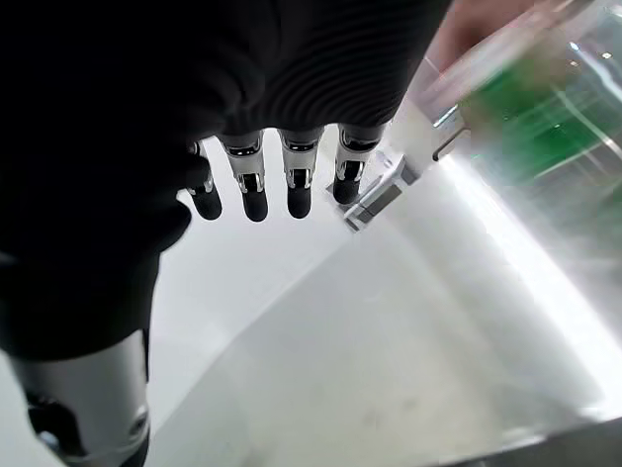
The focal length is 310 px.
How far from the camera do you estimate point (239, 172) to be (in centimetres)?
15.3

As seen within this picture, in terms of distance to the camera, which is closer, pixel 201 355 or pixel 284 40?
pixel 284 40

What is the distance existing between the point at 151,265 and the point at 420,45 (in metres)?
0.067

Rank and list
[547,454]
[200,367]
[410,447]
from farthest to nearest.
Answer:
[200,367] → [410,447] → [547,454]

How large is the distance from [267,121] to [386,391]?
254 mm

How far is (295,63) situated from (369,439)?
25.6 cm

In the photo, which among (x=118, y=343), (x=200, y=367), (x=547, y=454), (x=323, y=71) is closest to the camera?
(x=118, y=343)

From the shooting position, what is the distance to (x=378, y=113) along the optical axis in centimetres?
8.8

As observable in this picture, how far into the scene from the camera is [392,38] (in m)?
0.065

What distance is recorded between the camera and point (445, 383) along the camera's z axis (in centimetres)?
24.8

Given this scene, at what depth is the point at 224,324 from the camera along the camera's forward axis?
2.866 feet

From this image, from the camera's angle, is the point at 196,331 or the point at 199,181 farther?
the point at 196,331

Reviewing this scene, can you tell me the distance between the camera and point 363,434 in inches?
9.40

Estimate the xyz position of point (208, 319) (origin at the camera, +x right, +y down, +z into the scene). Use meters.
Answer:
(-0.286, 0.239, 0.847)

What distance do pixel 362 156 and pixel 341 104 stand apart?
5.5 centimetres

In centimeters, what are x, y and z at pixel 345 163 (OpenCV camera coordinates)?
(1.5, -3.1, 14.3)

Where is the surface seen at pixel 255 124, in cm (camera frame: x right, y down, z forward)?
(-1.5, -2.9, 8.6)

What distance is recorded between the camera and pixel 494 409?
0.237 m

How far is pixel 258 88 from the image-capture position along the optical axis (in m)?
0.060

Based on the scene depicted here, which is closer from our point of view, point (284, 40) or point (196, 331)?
point (284, 40)

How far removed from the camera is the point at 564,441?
155mm

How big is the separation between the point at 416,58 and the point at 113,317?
77 millimetres
